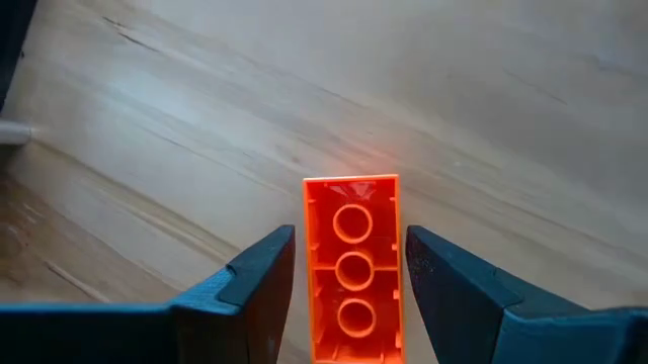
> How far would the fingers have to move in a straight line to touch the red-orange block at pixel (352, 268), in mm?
13
